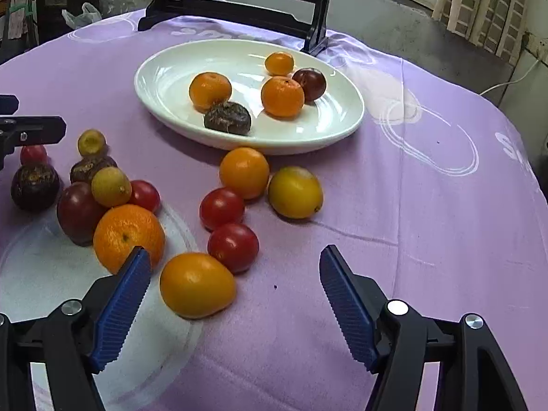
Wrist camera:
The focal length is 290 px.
Is the horizontal gap from the round orange at x=126, y=227 to the left edge bigger than half the image width? Answer: no
Pick the item nearer the photo's right edge: the round orange at x=126, y=227 or the yellow fruit at x=295, y=193? Answer: the yellow fruit
